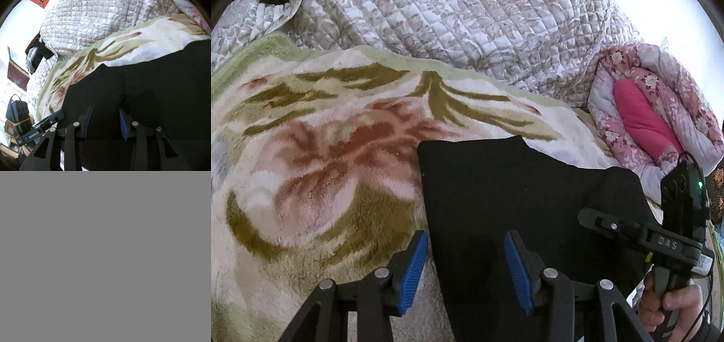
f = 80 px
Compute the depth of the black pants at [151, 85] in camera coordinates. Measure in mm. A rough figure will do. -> 102 millimeters
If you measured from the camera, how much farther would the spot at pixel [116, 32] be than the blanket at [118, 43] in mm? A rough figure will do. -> 110 millimeters
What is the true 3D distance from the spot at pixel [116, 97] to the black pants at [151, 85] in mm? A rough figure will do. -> 56 millimeters
